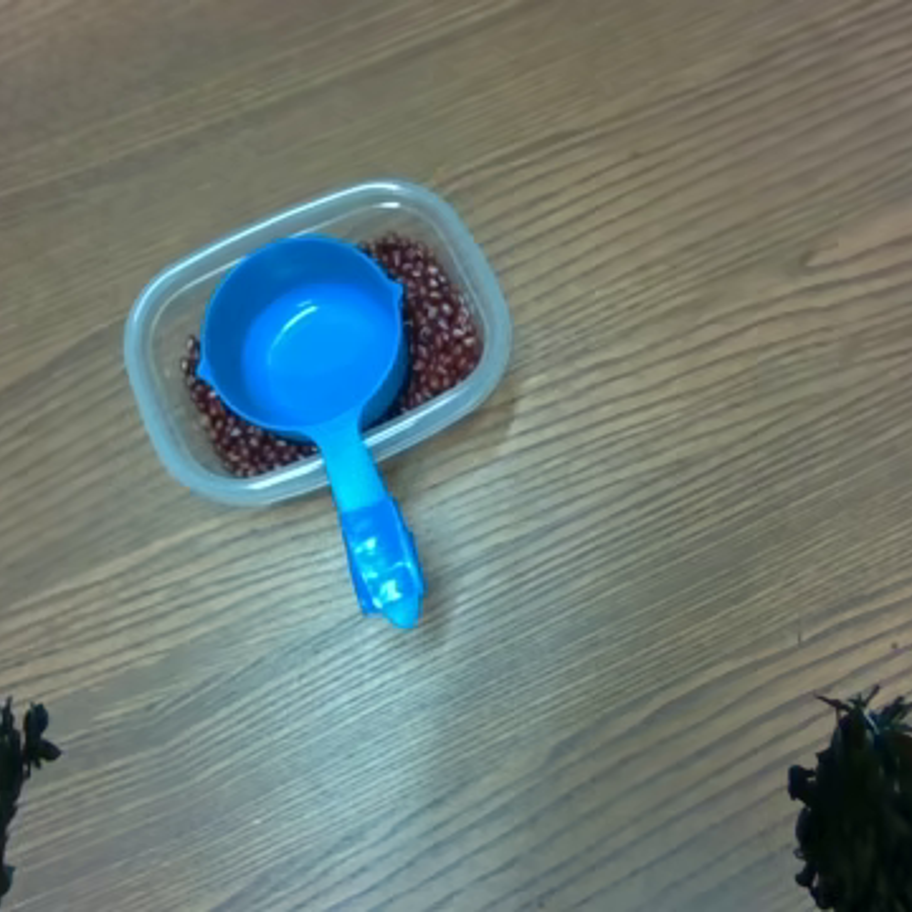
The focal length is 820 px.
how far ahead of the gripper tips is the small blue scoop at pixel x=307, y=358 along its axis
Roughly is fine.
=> Around 0.30 meters to go.
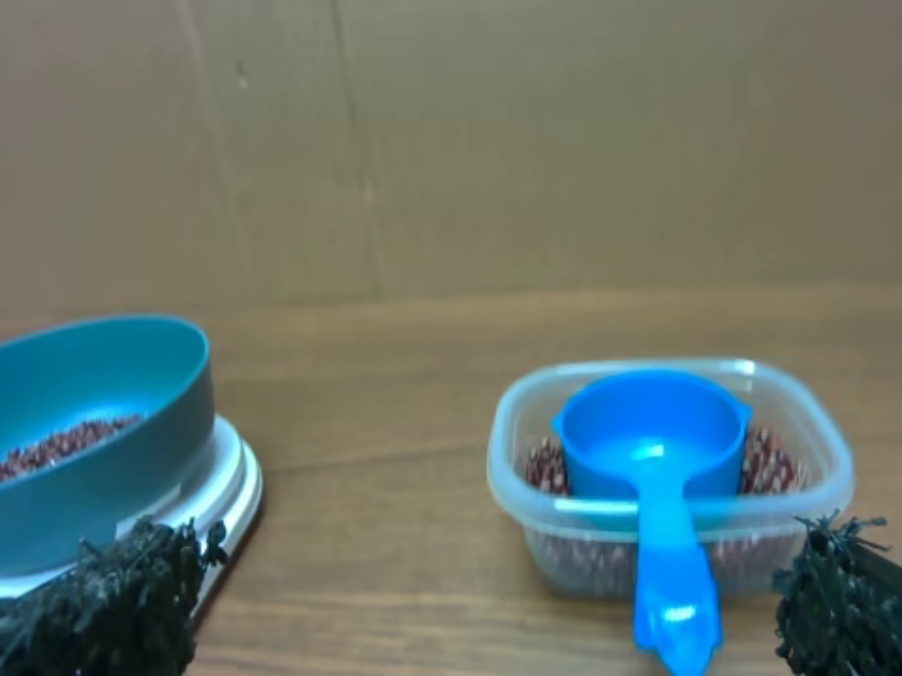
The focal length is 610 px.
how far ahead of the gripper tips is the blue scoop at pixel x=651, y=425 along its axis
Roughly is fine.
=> Around 0.21 meters to go.
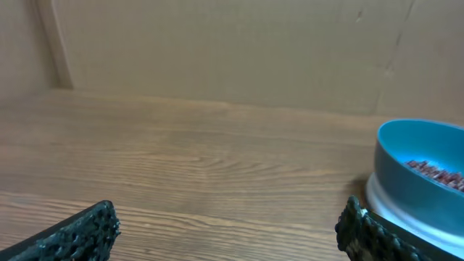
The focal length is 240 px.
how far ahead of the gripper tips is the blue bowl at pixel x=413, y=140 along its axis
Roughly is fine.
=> Around 0.24 meters to go.
